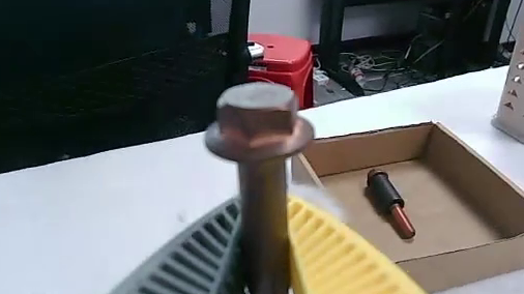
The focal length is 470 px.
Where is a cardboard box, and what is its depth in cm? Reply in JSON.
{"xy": [483, 230], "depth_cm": 39.0}
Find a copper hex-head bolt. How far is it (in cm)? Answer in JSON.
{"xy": [257, 131], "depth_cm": 9.2}
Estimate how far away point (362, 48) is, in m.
2.60
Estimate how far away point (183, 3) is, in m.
0.79
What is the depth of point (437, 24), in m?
2.35
